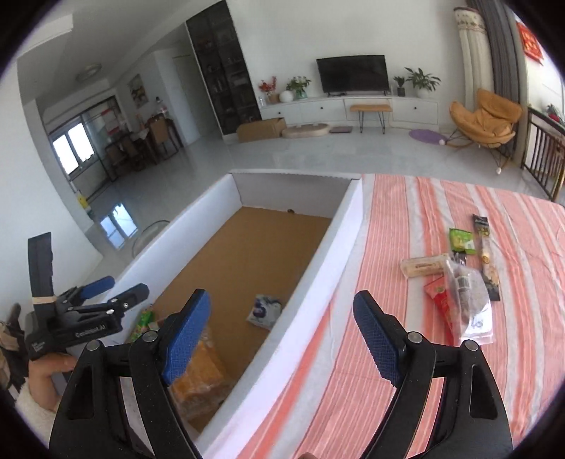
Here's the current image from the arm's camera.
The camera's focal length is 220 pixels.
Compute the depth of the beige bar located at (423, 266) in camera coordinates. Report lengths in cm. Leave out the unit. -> 28.2
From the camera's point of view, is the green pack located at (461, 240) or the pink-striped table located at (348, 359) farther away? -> green pack
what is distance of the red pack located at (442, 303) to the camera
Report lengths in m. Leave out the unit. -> 0.227
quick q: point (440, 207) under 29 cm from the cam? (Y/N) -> N.
